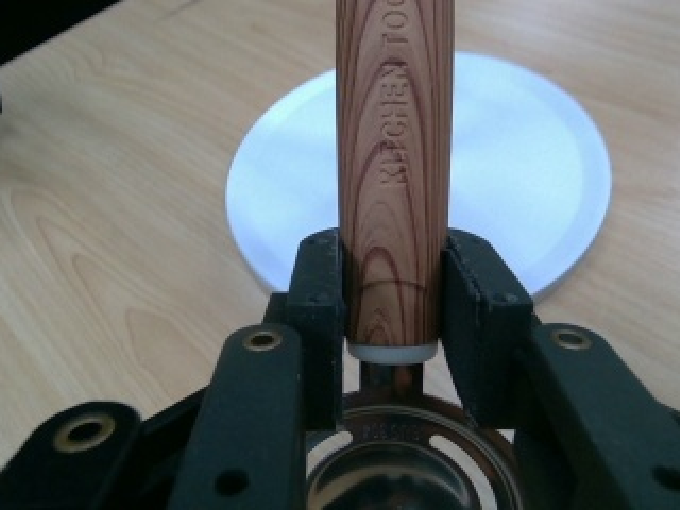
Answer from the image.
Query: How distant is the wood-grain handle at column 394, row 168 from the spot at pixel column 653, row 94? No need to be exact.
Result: 0.27 m
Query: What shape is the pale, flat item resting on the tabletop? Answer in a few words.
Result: round
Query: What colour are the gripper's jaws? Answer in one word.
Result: black
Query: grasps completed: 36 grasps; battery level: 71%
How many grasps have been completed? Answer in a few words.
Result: 36 grasps
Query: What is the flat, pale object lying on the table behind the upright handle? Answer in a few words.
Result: a plate
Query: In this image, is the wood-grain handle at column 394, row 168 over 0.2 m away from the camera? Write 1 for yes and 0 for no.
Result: 0
